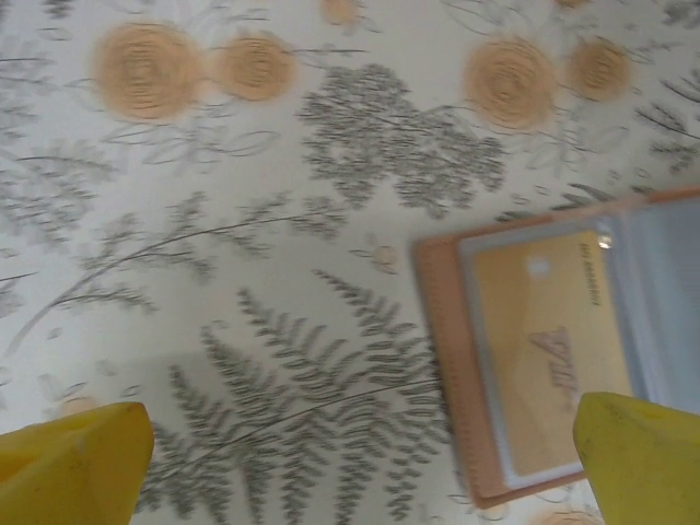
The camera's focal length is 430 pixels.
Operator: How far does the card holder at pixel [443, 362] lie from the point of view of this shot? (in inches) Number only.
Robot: 6.4
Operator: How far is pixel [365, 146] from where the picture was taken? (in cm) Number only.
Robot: 17.1
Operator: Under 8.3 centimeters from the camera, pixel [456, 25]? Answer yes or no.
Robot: no
